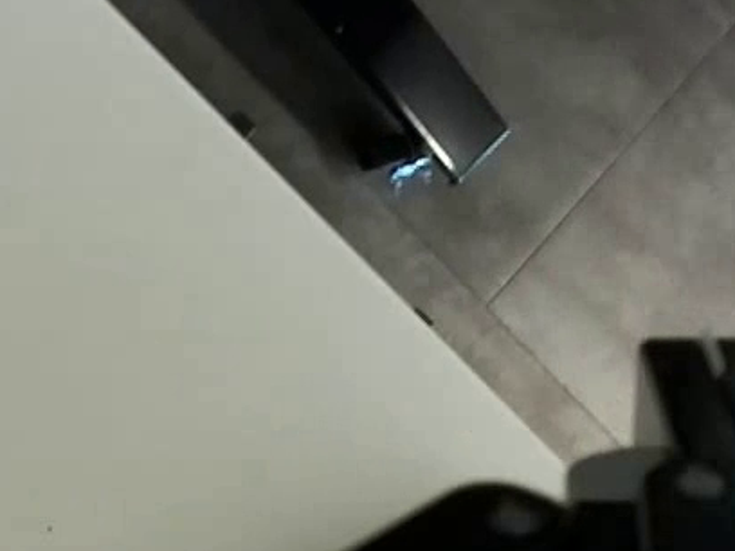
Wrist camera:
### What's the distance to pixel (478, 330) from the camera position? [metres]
1.359 metres

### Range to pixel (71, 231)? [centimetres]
38.7 centimetres

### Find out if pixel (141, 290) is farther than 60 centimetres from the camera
No

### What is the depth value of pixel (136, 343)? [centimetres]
39.4 centimetres

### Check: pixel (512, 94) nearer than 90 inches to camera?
Yes

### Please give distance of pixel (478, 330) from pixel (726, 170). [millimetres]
338 millimetres

